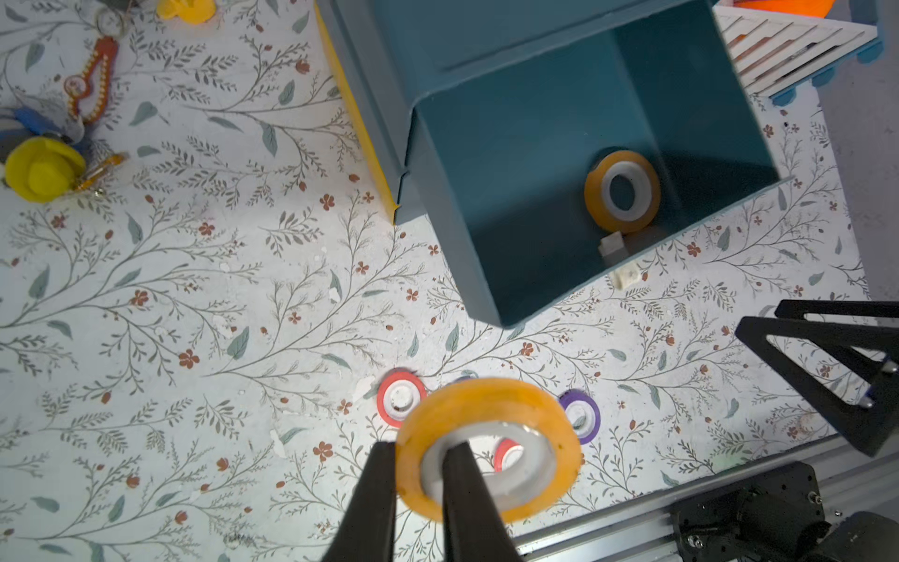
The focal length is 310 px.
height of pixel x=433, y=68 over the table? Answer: 22.1 cm
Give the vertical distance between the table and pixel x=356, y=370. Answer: 0.0 cm
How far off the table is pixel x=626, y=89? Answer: 14.9 cm
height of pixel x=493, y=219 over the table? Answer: 15.4 cm
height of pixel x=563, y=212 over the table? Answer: 14.9 cm
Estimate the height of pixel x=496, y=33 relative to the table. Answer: 21.7 cm
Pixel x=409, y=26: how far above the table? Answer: 22.1 cm
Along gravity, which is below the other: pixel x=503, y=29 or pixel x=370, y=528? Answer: pixel x=503, y=29
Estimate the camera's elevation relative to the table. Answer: 35.1 cm
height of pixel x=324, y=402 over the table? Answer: 0.0 cm
